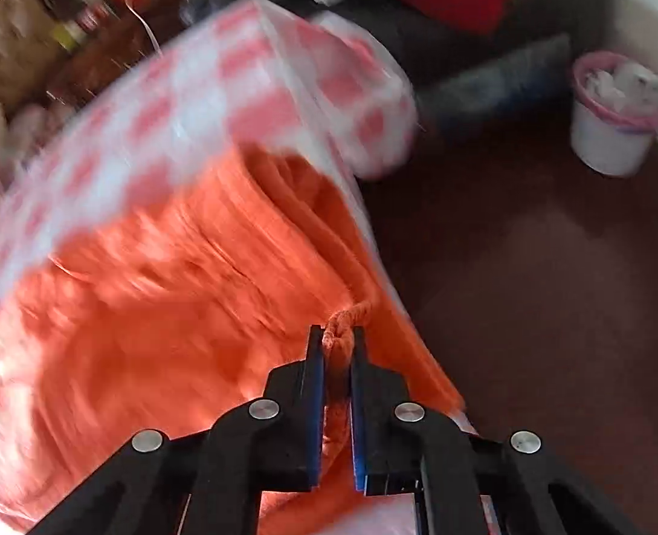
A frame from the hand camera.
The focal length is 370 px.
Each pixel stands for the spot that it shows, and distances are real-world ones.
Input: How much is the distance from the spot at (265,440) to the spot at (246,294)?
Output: Approximately 11 cm
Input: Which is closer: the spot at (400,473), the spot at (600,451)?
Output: The spot at (400,473)
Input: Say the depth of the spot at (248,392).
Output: Approximately 16 cm
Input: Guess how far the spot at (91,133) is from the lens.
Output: Approximately 39 cm
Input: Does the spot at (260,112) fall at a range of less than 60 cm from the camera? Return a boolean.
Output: True
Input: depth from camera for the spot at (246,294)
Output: Approximately 17 cm
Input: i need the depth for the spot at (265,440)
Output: Approximately 7 cm
